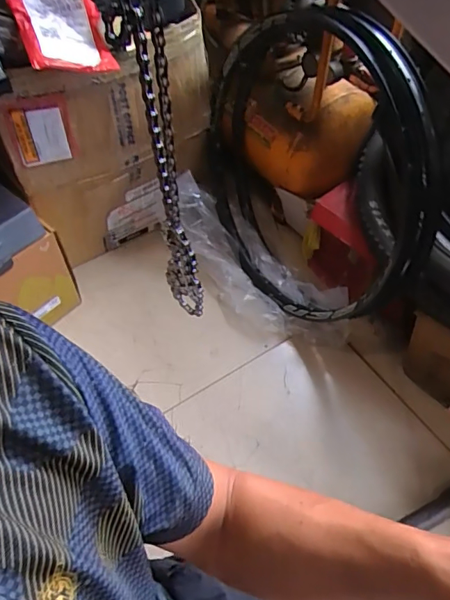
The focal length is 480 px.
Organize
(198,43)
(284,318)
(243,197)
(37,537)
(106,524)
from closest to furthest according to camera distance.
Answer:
(37,537)
(106,524)
(198,43)
(284,318)
(243,197)

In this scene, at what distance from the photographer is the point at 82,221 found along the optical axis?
1.093 m

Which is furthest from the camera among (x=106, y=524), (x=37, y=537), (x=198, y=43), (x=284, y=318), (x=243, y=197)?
(x=243, y=197)

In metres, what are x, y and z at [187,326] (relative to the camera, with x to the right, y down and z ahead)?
(-0.085, 0.060, 1.098)

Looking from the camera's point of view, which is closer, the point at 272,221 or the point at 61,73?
the point at 61,73

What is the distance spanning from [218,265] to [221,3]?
62.4 cm

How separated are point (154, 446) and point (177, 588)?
316 millimetres

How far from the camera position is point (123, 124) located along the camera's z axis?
0.948 metres

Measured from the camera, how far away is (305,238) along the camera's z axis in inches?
46.28

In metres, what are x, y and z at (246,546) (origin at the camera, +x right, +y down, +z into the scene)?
(0.016, 0.184, 0.357)

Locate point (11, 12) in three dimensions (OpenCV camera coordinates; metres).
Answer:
(-0.333, -0.448, 0.762)

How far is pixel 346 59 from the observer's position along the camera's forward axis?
95.6 cm

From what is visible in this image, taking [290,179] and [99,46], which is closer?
[99,46]

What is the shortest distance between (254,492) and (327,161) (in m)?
0.854

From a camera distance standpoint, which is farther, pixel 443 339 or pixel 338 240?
pixel 338 240

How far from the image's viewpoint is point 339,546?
0.299 metres

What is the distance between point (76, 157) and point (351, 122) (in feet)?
1.874

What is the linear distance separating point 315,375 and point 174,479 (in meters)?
0.776

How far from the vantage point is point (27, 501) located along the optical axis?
0.239 m

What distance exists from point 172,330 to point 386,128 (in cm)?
62.5

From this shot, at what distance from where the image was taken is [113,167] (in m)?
0.997

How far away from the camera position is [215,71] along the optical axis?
1.094 m

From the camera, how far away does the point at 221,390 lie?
100.2 cm
